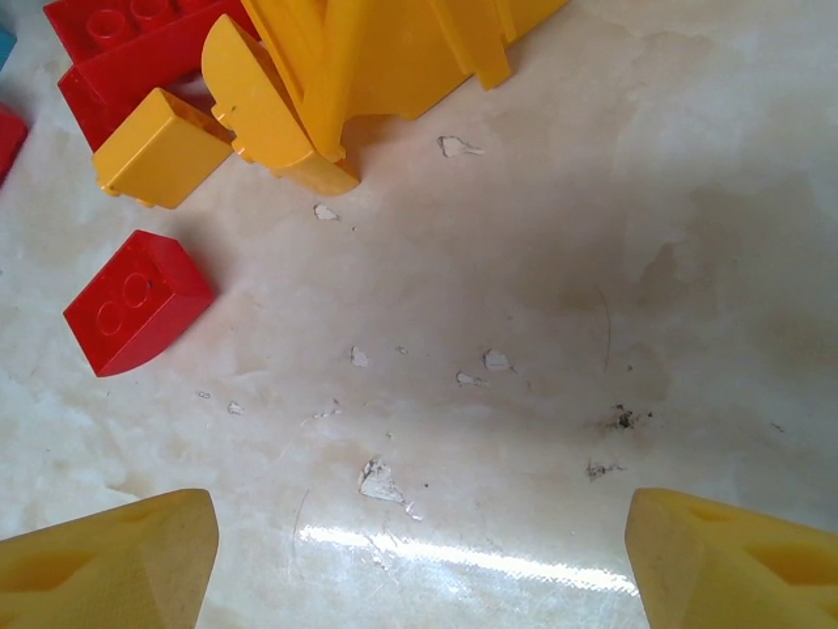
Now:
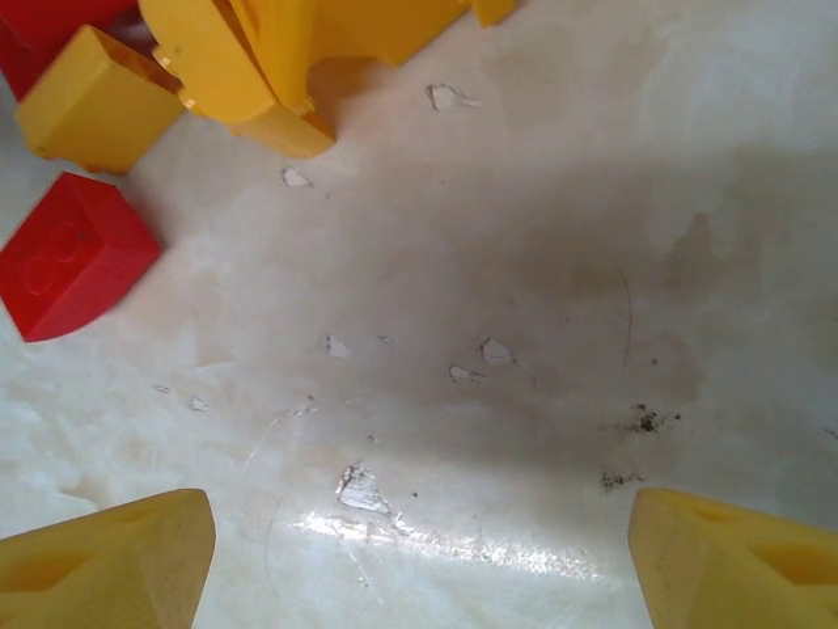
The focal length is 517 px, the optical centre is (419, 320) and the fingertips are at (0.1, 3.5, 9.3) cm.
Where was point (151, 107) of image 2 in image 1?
[203, 151]
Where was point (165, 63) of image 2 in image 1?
[220, 118]
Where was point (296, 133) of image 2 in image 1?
[328, 175]
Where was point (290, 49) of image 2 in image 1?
[329, 111]
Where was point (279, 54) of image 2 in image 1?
[320, 115]
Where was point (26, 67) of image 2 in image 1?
[102, 121]
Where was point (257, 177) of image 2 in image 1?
[291, 211]
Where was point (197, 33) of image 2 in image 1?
[250, 95]
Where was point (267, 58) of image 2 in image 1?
[309, 118]
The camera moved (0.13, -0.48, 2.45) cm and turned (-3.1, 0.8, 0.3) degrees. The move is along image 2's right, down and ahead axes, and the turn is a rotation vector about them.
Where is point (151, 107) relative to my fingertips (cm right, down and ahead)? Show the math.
In image 1: (203, 151)
Lens distortion: small
Without the rotation = (203, 151) rotated by (3.1, -0.8, -0.3) degrees = (189, 120)
Parallax in x = 189 - 151 = 38 px
Pixels from centre = 189 - 419 = -230 px
Depth = (focal length * move right - pixels from centre * move ahead) / parallax = (517 * 0.13 - (-230) * 2.45) / 38 = (67.21 - (-563.5)) / 38 = 630.71 / 38 = 16.6 cm
Right of the camera = (x - centre x) * depth / focal length = (151 - 419) * 16.6 / 517 = -8.6 cm
Down from the camera = (y - centre y) * depth / focal length = (107 - 320) * 16.6 / 517 = -6.8 cm
Offset = (right, down, depth) - fingertips = (-8.6, -6.8, 16.6) - (0.1, 3.5, 9.3) = (-8.7, -10.3, 7.3) cm
Would the fingertips close on that exact spot? no
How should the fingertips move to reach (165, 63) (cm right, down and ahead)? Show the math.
In image 1: (220, 118)
Lens distortion: small
Without the rotation = (220, 118) rotated by (3.1, -0.8, -0.3) degrees = (206, 85)
Parallax in x = 206 - 165 = 41 px
Pixels from centre = 206 - 419 = -213 px
Depth = (focal length * move right - pixels from centre * move ahead) / parallax = (517 * 0.13 - (-213) * 2.45) / 41 = (67.21 - (-521.85)) / 41 = 589.06 / 41 = 14.4 cm
Right of the camera = (x - centre x) * depth / focal length = (165 - 419) * 14.4 / 517 = -7.1 cm
Down from the camera = (y - centre y) * depth / focal length = (63 - 320) * 14.4 / 517 = -7.2 cm
Offset = (right, down, depth) - fingertips = (-7.1, -7.2, 14.4) - (0.1, 3.5, 9.3) = (-7.2, -10.7, 5.1) cm
Would the fingertips close on that exact spot? no
